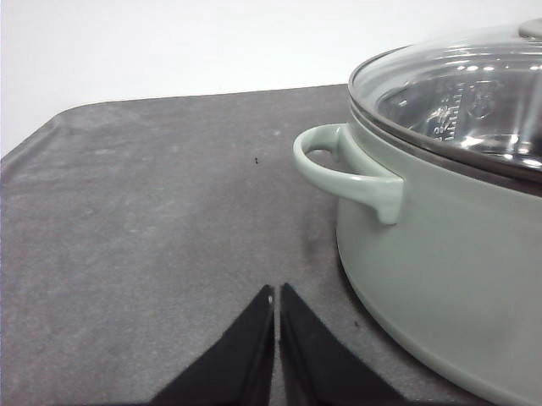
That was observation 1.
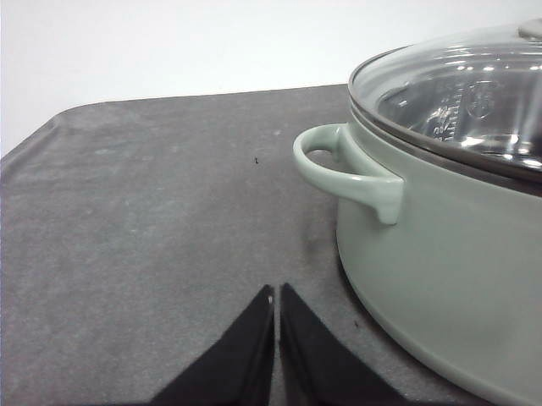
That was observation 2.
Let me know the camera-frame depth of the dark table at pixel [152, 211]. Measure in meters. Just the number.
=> 0.397
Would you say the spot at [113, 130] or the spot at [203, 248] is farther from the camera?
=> spot at [113, 130]
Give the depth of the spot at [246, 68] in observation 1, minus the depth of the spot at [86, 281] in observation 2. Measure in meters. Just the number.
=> 0.391
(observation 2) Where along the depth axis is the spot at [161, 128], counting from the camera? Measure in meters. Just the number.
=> 0.602
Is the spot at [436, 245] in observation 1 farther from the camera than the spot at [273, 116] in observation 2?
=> Nope.
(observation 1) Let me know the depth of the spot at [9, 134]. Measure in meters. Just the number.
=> 0.739
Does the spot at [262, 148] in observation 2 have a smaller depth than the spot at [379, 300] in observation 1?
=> Nope.
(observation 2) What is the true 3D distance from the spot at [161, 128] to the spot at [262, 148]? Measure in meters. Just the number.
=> 0.190
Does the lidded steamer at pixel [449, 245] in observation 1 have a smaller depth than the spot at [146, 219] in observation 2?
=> Yep.
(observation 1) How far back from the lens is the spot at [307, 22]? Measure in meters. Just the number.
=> 0.670
